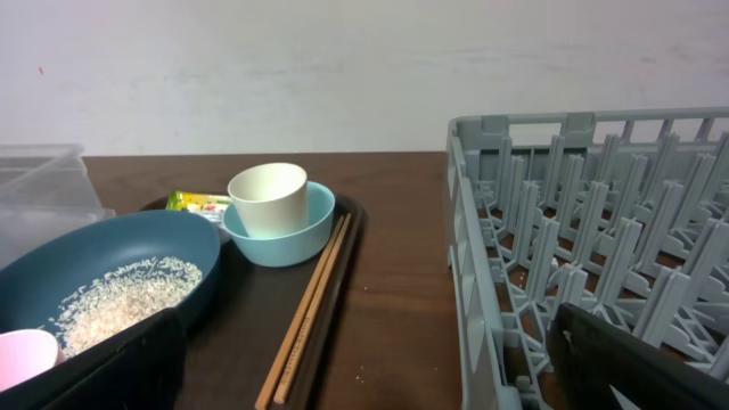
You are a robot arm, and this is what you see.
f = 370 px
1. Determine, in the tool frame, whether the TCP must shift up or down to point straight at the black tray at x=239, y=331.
Down
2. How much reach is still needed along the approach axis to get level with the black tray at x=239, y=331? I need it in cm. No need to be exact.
17 centimeters
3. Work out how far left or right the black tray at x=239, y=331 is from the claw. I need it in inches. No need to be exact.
Left: 4 inches
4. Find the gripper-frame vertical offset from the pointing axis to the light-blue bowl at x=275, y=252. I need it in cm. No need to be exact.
Down: 12 centimeters
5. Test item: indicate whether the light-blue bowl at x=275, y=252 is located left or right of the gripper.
Left
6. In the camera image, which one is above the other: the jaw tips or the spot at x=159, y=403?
The jaw tips
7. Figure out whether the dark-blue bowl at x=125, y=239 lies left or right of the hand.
Left
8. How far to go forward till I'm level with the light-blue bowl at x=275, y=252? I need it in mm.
232 millimeters
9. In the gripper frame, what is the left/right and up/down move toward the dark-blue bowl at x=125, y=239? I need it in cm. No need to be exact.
Left: 26 centimeters, down: 13 centimeters
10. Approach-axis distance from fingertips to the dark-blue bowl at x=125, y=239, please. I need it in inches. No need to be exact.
11 inches
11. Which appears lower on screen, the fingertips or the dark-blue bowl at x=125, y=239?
The fingertips
